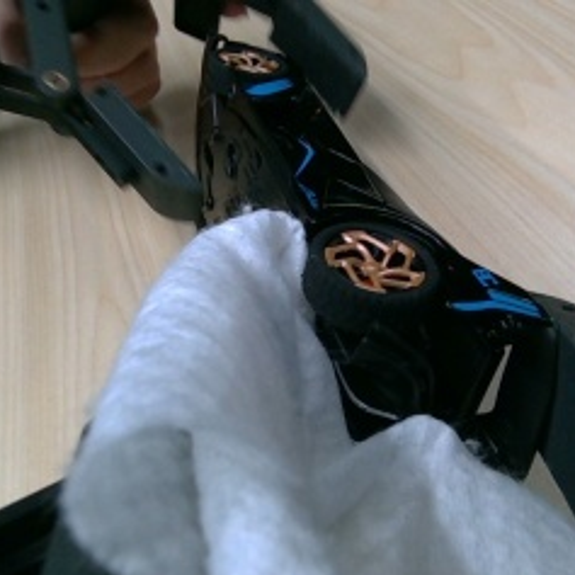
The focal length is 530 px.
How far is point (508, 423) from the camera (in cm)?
8.3
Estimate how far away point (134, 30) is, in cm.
19.9
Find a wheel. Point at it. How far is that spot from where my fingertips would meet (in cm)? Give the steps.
Where the fingertips would meet: at (385, 321), depth ~ 11.2 cm
Wheel: at (372, 277), depth ~ 8.3 cm
Ahead = object depth - fingertip depth = 8.3 - 11.2 = -2.9 cm
Right of the fingertips ~ -0.4 cm
Down from the fingertips ~ -0.9 cm
Distance = sqrt(ahead**2 + right**2 + down**2) = sqrt((-2.9)**2 + (-0.4)**2 + (-0.9)**2) = 3.1 cm
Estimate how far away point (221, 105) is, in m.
0.135
